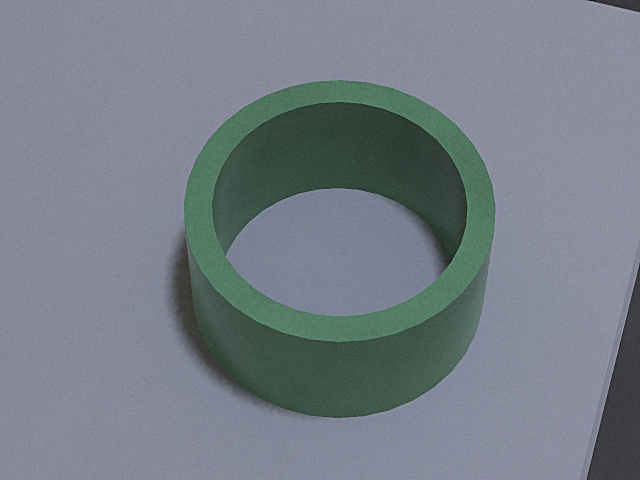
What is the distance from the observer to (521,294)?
60.7 centimetres

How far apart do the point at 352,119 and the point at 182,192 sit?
0.068m

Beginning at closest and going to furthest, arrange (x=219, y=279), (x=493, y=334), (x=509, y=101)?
(x=219, y=279) < (x=493, y=334) < (x=509, y=101)

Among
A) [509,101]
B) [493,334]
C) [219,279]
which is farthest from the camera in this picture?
[509,101]

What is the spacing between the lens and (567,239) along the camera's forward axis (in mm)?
618

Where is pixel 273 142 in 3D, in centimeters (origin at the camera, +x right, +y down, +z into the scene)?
(-1.5, -3.0, 59.5)

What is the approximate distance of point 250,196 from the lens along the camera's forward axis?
2.000 ft

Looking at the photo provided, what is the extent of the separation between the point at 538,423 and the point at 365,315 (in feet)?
0.239

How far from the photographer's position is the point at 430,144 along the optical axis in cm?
58.5

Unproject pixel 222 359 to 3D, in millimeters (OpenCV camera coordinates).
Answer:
(-30, 37, 587)

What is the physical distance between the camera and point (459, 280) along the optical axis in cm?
55.3

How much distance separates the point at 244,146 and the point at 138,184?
0.059m

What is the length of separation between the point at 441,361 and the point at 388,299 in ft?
0.119

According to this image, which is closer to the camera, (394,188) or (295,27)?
(394,188)

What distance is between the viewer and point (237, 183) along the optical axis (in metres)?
0.595

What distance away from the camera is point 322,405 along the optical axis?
57.7 cm

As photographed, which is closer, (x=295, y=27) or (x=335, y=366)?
(x=335, y=366)

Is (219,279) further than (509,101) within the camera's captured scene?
No

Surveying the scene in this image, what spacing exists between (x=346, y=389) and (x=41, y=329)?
0.334ft

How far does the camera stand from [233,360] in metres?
0.579

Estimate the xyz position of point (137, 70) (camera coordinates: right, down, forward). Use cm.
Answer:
(-6.3, -5.8, 65.3)

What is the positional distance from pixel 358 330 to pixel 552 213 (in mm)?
108

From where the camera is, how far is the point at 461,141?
58.0 cm
